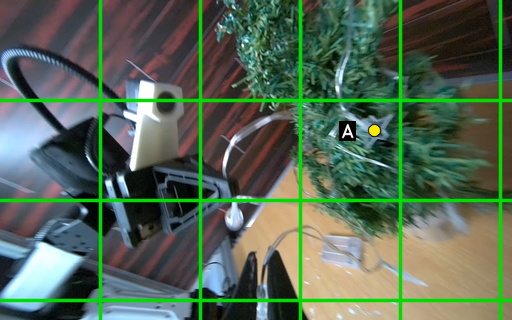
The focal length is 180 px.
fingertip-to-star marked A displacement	0.099 metres to the right; 0.038 metres up; 0.088 metres forward
